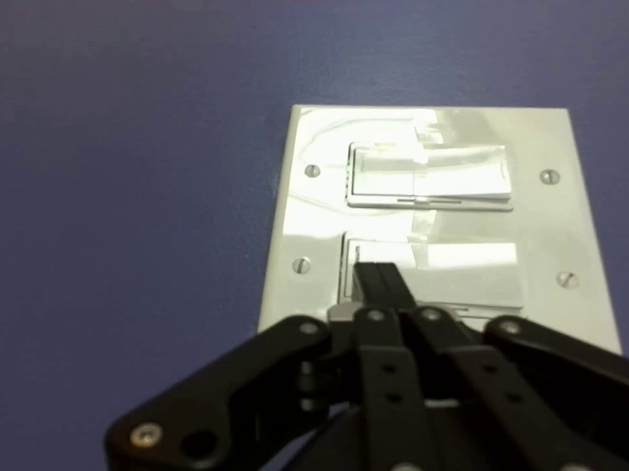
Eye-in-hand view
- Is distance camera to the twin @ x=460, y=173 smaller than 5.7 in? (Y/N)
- N
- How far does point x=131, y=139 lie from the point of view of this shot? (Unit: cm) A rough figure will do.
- 23 cm
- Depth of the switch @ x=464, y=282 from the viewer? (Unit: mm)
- 179 mm
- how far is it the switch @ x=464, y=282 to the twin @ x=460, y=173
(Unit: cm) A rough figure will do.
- 5 cm
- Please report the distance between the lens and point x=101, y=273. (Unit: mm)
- 190 mm
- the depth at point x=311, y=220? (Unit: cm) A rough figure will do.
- 20 cm
